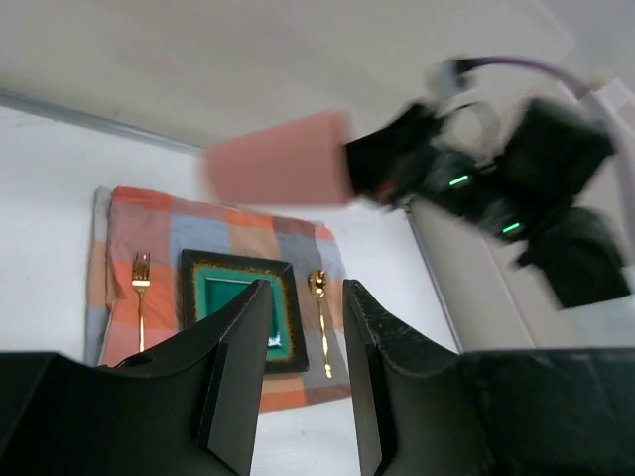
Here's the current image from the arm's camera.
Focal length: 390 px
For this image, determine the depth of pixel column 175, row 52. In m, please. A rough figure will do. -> 0.63 m
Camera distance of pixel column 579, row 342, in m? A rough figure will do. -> 0.78 m
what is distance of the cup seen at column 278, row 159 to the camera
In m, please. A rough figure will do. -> 0.32 m
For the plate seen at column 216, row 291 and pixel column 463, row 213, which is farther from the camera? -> the plate seen at column 216, row 291
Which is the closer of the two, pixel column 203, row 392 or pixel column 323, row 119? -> pixel column 203, row 392
